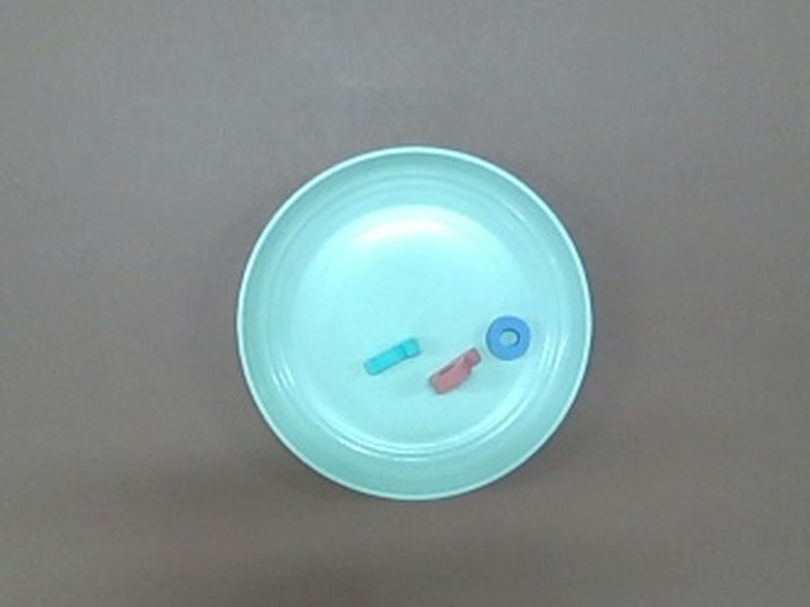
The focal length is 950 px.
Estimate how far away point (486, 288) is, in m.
0.55
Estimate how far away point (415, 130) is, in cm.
53.7
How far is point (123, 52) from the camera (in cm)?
53.0
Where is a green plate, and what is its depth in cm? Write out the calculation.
Location: (413, 242)
Endpoints: (290, 199), (538, 448)
Apparent size = √((538 − 290)² + (448 − 199)²) = 351 px
Real size ≈ 19.7 cm
Distance = focal length × real size ÷ apparent size = 950 × 19.7 ÷ 351 = 53.3 cm
